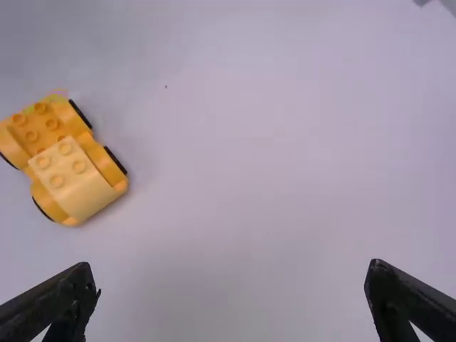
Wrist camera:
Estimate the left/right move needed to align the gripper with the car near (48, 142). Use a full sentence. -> To be in line with the car near (48, 142), the fingertips should slide 0.133m left.
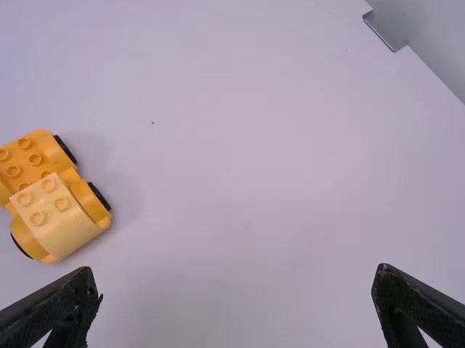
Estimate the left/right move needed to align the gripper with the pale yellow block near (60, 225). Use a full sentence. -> To be in line with the pale yellow block near (60, 225), the fingertips should slide 0.115m left.
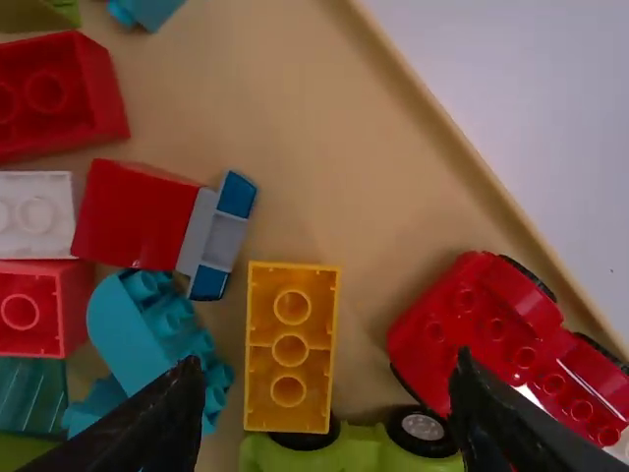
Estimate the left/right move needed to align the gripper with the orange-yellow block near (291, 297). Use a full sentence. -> To be in line with the orange-yellow block near (291, 297), the fingertips should slide 0.012m left.
